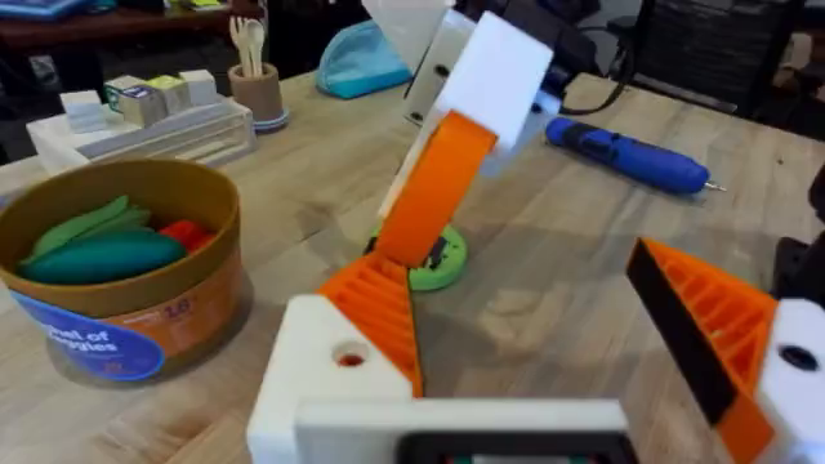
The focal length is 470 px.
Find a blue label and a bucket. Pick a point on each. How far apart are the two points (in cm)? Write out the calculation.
Blue label: pixel (110, 349), depth ≈ 27.5 cm
Bucket: pixel (133, 328), depth ≈ 26.7 cm
Offset in the image plane ≈ 2.3 cm
Depth offset = 27.5 − 26.7 = 0.8 cm
Total distance = √(offset in the image plane² + depth offset²) = √(2.3² + 0.8²) = 2.4 cm
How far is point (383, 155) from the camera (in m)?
0.584
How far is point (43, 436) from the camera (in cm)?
27.6
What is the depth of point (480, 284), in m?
0.418
